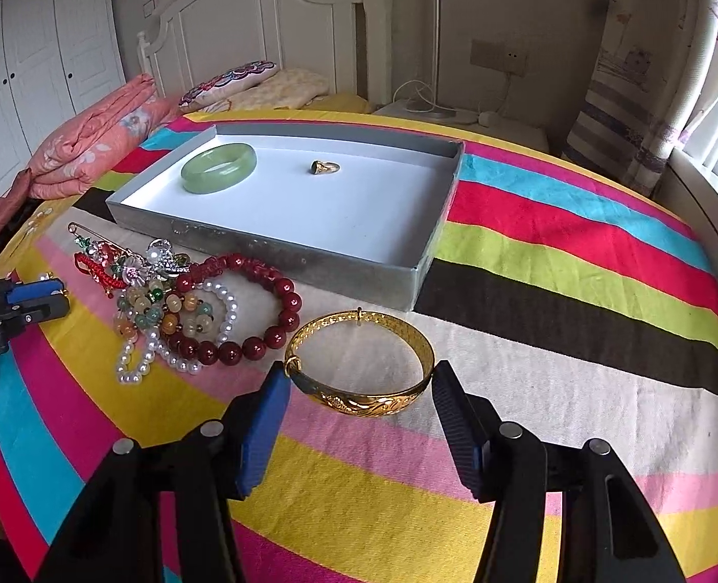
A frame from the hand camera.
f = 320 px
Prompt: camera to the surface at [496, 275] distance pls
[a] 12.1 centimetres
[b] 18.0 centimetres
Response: [b]

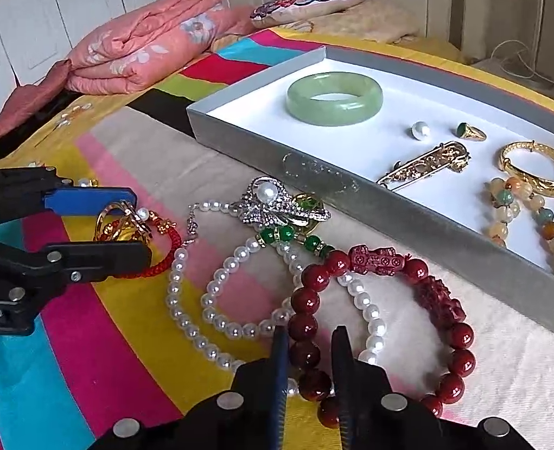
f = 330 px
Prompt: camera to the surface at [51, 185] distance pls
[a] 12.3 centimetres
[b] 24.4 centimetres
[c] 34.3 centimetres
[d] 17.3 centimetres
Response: [d]

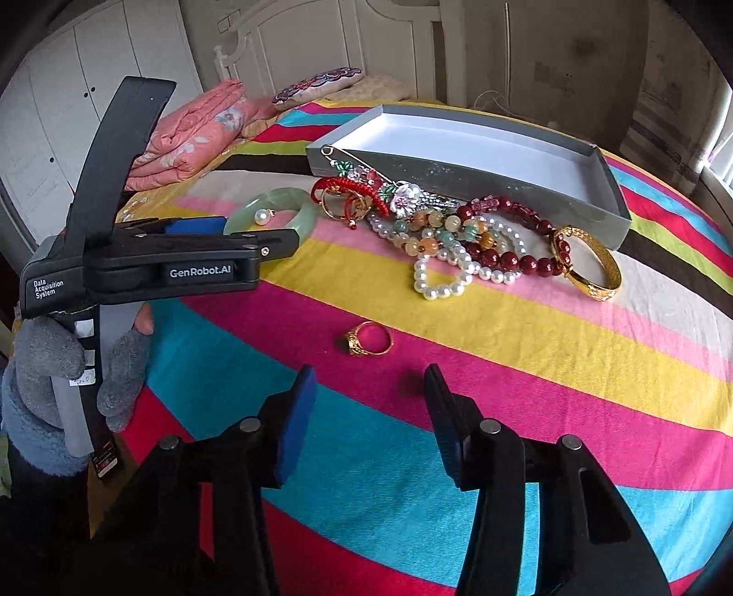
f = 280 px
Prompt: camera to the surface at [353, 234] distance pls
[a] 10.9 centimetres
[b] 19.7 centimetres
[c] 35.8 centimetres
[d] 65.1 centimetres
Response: [b]

